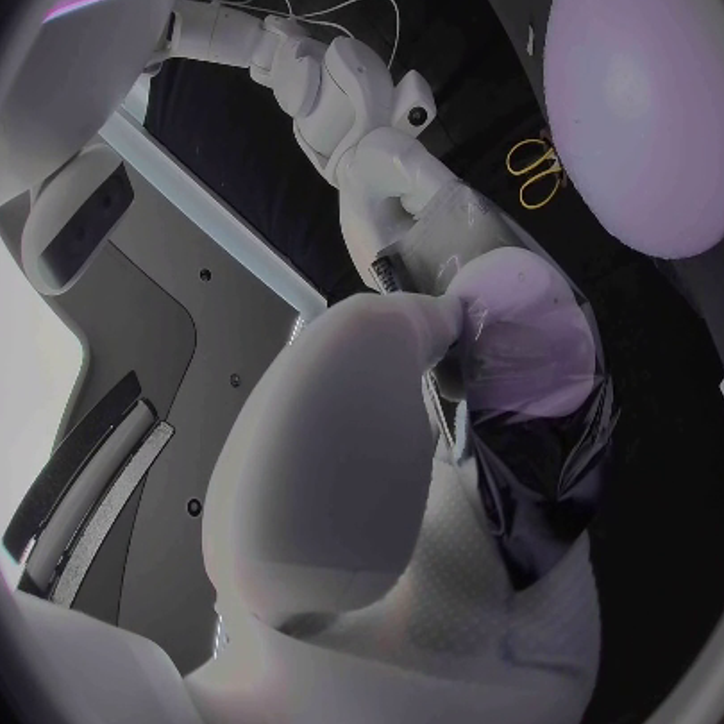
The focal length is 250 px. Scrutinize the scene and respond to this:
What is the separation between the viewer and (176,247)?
120.2cm

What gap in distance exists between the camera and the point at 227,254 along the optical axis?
1418mm

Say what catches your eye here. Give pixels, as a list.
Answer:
- yellow-handled scissors (533, 168)
- pale purple balloon (653, 90)

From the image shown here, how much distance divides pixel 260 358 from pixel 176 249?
78.7 centimetres

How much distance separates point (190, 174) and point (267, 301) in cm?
97.1

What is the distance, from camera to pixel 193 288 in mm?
1255

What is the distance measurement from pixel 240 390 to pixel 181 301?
1.832 feet

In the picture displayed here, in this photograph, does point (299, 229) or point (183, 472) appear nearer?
point (183, 472)

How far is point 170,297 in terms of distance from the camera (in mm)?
1158

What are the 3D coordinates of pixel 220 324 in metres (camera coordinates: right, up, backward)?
(-0.864, 0.171, -1.342)

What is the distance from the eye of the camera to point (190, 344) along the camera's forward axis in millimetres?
1207

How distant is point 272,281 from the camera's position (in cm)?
161.4

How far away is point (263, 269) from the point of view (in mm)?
1579

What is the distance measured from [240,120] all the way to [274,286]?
90.5 centimetres

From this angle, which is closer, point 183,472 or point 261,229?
point 183,472

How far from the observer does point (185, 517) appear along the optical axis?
102.5 cm

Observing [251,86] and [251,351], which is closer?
[251,86]

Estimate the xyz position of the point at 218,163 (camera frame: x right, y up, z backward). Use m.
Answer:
(-0.968, 1.022, -1.238)
